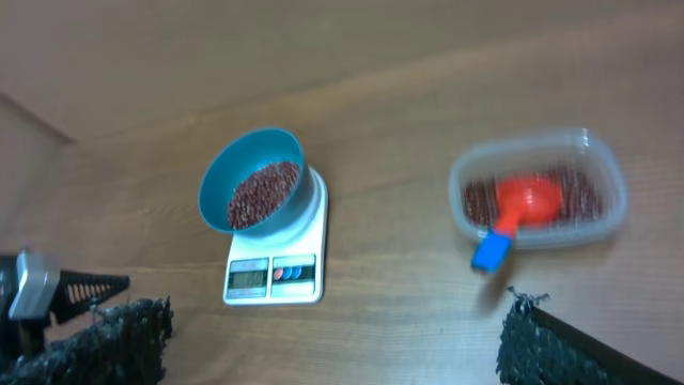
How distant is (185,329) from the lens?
512mm

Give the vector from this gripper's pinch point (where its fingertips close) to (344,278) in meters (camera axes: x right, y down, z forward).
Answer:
(0.008, 0.081, 0.366)

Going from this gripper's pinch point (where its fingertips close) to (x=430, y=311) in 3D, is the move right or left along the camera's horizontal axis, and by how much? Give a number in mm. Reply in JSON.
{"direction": "right", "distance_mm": 106}

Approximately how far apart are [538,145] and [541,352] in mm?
357

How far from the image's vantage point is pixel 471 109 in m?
0.523

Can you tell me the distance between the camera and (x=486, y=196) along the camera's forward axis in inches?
16.51

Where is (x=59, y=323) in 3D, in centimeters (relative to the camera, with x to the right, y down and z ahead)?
(-30.5, 14.5, 37.5)

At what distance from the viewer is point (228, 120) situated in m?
0.744

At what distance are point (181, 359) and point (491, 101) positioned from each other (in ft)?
1.930

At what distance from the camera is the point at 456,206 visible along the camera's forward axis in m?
0.376

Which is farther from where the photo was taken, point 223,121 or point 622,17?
point 223,121

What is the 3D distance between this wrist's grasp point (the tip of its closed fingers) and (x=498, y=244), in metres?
0.271

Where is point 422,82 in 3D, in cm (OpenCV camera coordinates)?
(14.2, -18.4, 58.9)

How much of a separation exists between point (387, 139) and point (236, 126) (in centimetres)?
33.7

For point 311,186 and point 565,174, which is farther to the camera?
point 311,186

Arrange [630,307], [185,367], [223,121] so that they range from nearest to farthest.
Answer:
[630,307] → [185,367] → [223,121]

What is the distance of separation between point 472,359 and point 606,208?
205mm

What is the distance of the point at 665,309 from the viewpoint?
325mm

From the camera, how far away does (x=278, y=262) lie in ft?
1.597

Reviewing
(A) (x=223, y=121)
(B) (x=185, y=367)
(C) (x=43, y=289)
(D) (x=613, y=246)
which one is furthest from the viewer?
(A) (x=223, y=121)

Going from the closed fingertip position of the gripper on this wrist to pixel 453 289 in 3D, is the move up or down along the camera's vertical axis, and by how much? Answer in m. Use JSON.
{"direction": "down", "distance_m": 0.080}

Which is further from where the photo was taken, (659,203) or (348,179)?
(348,179)

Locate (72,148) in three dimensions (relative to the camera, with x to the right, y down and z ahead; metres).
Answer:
(-0.739, -0.119, 0.950)

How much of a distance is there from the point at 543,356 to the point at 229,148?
1.656 feet

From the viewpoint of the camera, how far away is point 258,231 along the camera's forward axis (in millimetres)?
444

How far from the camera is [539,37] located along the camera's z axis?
1.789 feet

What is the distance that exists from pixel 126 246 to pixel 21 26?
461 mm
